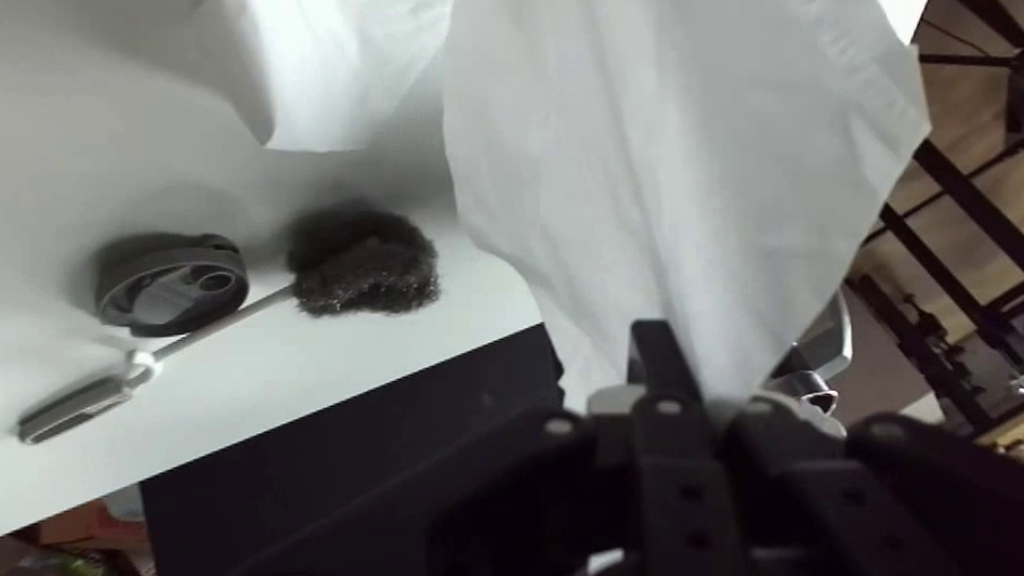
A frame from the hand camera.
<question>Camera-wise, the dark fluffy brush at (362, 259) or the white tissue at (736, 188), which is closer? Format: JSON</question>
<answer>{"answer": "white tissue"}</answer>
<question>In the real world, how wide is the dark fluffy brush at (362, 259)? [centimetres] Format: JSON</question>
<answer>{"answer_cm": 9.3}</answer>
